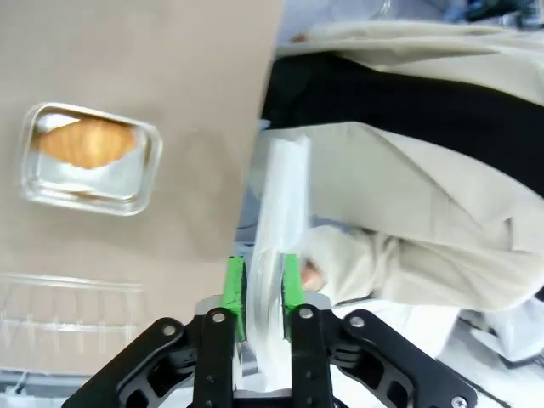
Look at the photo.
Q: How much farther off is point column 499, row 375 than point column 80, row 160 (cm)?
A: I'd say 83.9 cm.
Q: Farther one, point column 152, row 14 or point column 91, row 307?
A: Point column 91, row 307 sits farther back.
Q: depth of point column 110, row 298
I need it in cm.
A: 45.3 cm from the camera.
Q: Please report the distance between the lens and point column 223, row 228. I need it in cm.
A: About 52.7 cm from the camera.
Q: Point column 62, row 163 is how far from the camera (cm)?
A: Point column 62, row 163 sits about 36.8 cm away.
